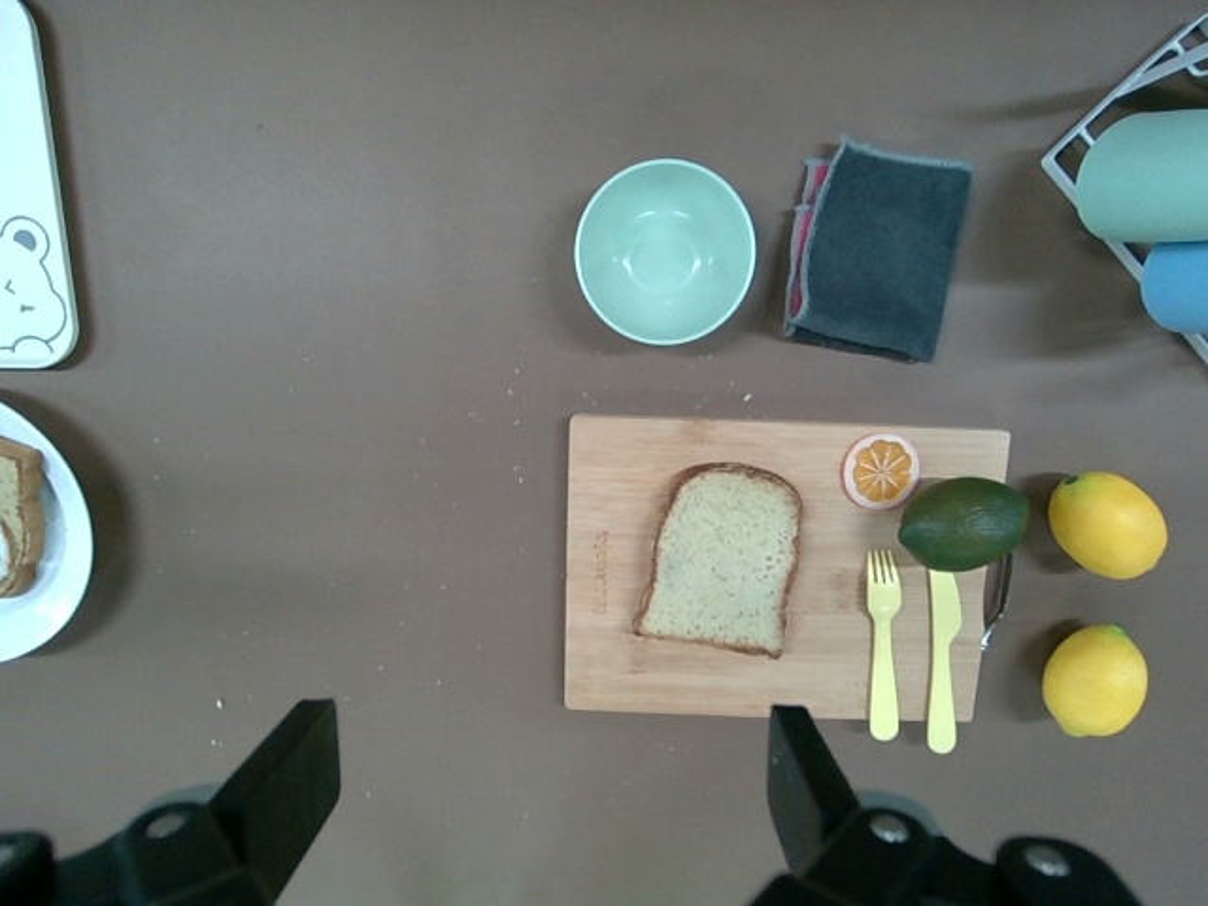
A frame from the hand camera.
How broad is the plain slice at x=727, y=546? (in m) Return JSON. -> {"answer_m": 0.11}
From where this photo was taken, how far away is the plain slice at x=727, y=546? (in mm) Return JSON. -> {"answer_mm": 544}
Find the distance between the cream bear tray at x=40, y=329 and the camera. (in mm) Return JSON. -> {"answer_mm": 553}
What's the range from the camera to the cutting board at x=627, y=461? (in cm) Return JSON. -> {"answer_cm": 55}
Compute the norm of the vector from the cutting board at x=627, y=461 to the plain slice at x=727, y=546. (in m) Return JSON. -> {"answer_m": 0.10}
